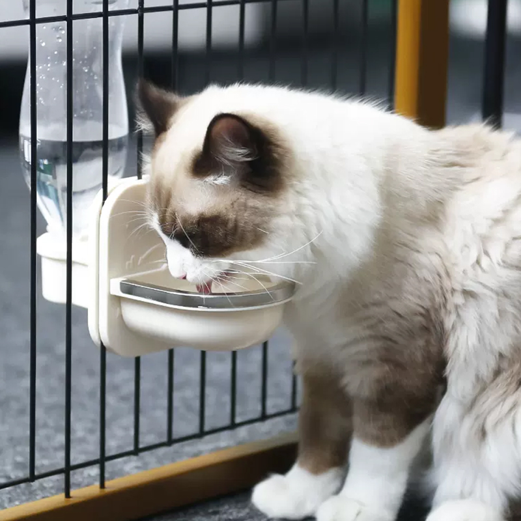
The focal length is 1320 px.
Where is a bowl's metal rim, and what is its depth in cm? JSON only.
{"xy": [210, 299], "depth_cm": 87.1}
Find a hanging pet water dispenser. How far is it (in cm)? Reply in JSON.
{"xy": [151, 289], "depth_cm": 89.5}
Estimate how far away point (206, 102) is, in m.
0.908
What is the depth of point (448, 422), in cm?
90.6
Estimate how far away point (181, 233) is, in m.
0.870
